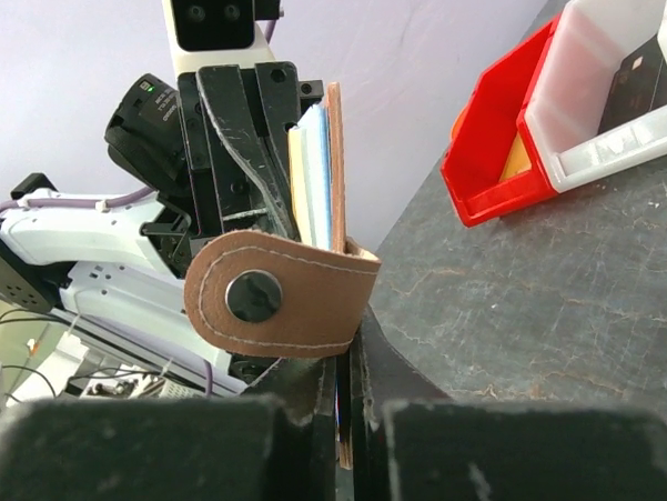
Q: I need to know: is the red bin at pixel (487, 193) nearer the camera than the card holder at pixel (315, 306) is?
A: No.
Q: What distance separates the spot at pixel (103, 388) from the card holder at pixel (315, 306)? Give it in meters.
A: 0.921
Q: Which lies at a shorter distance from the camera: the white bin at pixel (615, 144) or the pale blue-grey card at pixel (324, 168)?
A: pale blue-grey card
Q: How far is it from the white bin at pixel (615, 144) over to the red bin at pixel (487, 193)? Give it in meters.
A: 0.133
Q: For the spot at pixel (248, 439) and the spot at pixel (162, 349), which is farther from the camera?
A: spot at pixel (162, 349)
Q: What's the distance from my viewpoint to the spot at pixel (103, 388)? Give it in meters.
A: 0.880
